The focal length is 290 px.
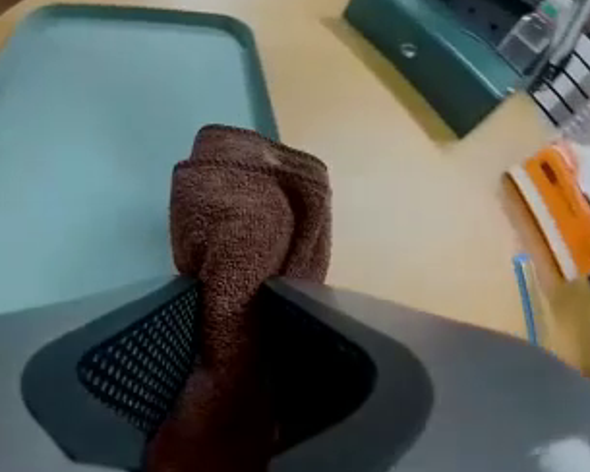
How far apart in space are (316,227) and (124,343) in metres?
0.084

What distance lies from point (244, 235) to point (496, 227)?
255 mm

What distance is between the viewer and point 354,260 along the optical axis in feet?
0.649

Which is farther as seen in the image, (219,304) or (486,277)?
(486,277)

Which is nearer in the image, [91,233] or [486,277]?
[91,233]

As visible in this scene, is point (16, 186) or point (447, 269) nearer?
point (16, 186)

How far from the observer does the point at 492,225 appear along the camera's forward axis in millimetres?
261

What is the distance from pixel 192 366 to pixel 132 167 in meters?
0.120

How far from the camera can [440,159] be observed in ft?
0.875

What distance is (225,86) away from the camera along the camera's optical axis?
0.206m

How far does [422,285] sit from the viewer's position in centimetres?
21.1

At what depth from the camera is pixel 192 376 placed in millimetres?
118

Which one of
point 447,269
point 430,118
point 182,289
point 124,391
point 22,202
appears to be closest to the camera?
point 124,391

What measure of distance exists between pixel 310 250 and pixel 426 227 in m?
0.139

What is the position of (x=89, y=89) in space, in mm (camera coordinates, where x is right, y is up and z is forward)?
(-151, 100, 161)

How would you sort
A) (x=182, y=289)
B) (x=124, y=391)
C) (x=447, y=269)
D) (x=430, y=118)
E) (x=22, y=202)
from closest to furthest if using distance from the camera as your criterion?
(x=124, y=391) → (x=182, y=289) → (x=22, y=202) → (x=447, y=269) → (x=430, y=118)

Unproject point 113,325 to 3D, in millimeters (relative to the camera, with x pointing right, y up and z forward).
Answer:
(-45, -26, 69)

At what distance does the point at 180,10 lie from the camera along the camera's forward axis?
206 mm

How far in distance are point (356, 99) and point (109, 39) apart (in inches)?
9.47

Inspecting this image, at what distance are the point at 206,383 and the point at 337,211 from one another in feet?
0.437

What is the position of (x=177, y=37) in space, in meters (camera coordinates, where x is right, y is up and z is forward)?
(-0.105, 0.176, 0.206)

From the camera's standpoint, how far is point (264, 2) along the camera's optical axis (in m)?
0.274

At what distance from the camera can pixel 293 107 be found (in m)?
0.225
